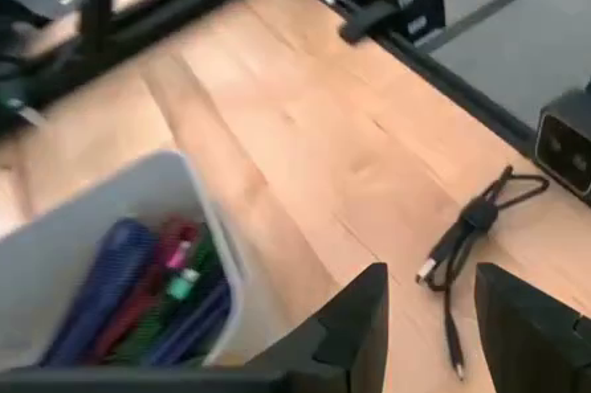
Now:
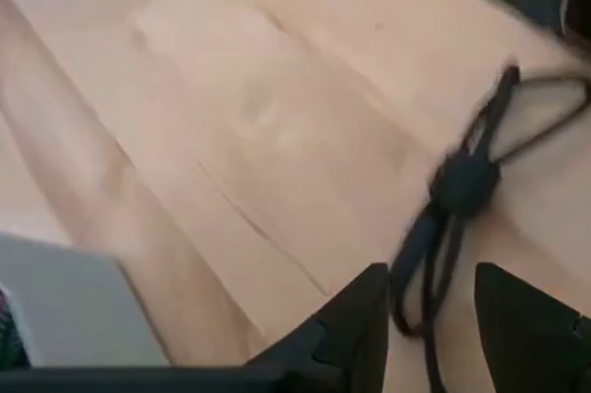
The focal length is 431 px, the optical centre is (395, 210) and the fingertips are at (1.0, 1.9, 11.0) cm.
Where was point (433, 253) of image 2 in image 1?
[456, 250]
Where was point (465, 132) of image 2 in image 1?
[484, 192]
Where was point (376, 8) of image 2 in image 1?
[439, 130]
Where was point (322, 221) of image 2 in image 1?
[390, 231]
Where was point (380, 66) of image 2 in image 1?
[438, 159]
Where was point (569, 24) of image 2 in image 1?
[538, 154]
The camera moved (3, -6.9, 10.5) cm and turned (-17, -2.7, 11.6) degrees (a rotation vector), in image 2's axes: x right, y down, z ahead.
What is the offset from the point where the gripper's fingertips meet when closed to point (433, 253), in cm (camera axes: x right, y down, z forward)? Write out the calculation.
In image 1: (456, 250)
Lens distortion: small
Corrected for the turn = (456, 250) rotated by (17, 2.7, -11.6) degrees = (472, 106)
Shift in y = 106 - 253 = -147 px
Pixels from centre = 106 - 210 = -104 px
Depth = (focal length × move down - pixels from centre × move ahead) / shift = (431 × (-6.9) - (-104) × 10.5) / (-147) = (-2973.9 - (-1092)) / (-147) = -1881.9 / (-147) = 12.8 cm
Right of the camera = (x - centre x) × depth / focal length = (433 - 395) × 12.8 / 431 = 1.1 cm
Down from the camera = (y - centre y) × depth / focal length = (253 - 210) × 12.8 / 431 = 1.3 cm
From the fingertips = (right, down, depth) - fingertips = (1.1, 1.3, 12.8) - (1.0, 1.9, 11.0) = (0.1, -0.6, 1.8) cm
Would closing now pinch that exact spot? no
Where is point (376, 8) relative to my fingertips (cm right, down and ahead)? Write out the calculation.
In image 1: (439, 130)
Lens distortion: small
Corrected for the turn = (439, 130) rotated by (17, 2.7, -11.6) degrees = (433, -25)
Shift in x = 433 - 376 = 57 px
Pixels from centre = 433 - 395 = 38 px
Depth = (focal length × move right - pixels from centre × move ahead) / shift = (431 × 3 - 38 × 10.5) / 57 = (1293 - 399) / 57 = 894 / 57 = 15.7 cm
Right of the camera = (x - centre x) × depth / focal length = (376 - 395) × 15.7 / 431 = -0.7 cm
Down from the camera = (y - centre y) × depth / focal length = (8 - 210) × 15.7 / 431 = -7.4 cm
From the fingertips = (right, down, depth) - fingertips = (-0.7, -7.4, 15.7) - (1.0, 1.9, 11.0) = (-1.7, -9.3, 4.7) cm
Would closing now pinch that exact spot? no
